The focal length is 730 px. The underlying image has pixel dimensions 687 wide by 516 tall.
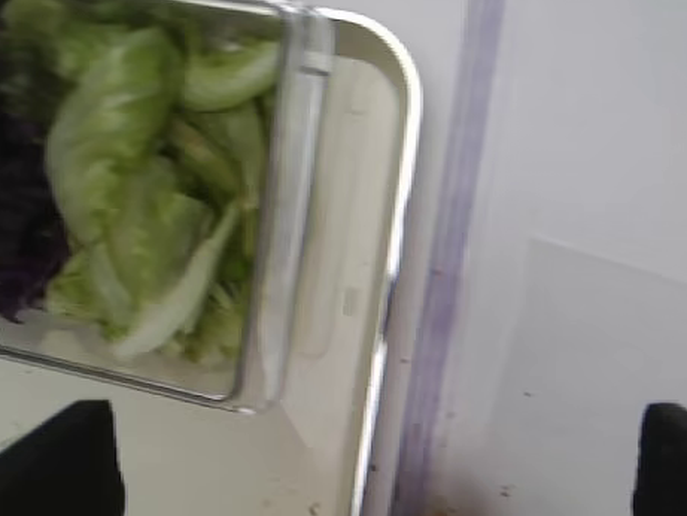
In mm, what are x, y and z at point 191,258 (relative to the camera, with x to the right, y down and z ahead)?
(-54, 0, 261)

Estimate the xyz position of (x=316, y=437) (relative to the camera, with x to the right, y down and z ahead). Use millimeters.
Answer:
(-11, 71, 290)

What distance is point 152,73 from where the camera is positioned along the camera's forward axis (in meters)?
0.249

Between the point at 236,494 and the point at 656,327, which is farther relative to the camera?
the point at 236,494

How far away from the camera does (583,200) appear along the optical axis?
267mm

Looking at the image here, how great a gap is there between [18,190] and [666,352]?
247mm

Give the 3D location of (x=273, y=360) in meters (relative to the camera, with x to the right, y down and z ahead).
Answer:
(-0.027, 0.039, 0.280)

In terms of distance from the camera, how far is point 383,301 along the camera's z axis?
0.279 metres

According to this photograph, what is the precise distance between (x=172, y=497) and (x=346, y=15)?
201 millimetres

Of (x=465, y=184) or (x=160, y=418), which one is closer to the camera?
(x=465, y=184)

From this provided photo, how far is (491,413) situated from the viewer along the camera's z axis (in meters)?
0.277

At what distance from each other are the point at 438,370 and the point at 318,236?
7.0 centimetres

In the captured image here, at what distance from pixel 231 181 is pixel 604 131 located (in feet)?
0.450

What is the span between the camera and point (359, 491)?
28.6cm

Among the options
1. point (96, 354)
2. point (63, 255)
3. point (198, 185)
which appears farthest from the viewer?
point (96, 354)

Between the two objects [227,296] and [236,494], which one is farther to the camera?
[236,494]

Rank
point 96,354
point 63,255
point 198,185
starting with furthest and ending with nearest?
point 96,354 → point 63,255 → point 198,185

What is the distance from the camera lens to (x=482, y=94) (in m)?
0.272

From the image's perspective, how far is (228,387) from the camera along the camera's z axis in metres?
0.294

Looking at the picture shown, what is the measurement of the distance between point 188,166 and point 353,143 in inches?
2.48

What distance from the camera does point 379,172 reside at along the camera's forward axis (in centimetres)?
28.0

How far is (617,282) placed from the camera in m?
0.266

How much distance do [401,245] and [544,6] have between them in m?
0.103
